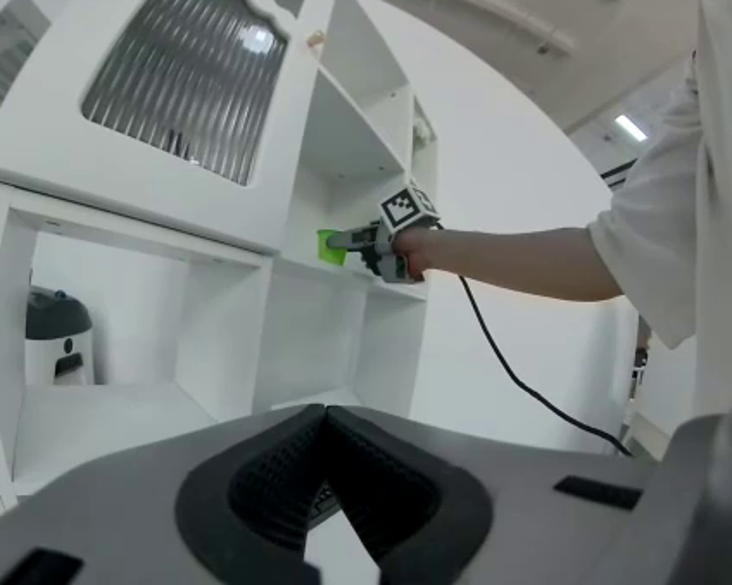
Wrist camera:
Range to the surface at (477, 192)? 110.8 centimetres.
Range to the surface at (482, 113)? 119.9 centimetres.
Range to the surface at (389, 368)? 95.8 centimetres.
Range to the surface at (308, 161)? 64.7 centimetres.
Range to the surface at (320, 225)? 75.5 centimetres.
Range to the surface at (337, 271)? 45.0 centimetres.
